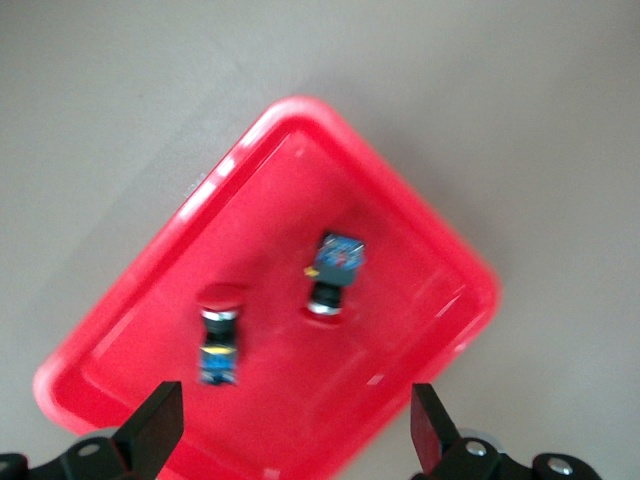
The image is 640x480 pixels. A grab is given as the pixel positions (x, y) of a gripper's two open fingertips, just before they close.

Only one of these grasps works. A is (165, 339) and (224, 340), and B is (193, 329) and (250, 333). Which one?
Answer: B

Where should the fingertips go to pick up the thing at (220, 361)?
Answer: [[191, 336], [249, 332]]

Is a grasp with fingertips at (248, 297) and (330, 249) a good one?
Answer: No

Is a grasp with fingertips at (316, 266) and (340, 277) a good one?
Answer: No

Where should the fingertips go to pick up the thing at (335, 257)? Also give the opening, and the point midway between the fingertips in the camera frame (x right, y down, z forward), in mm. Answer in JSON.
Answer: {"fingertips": [[297, 263], [358, 282]], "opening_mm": 57, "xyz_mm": [5, 26, 341]}

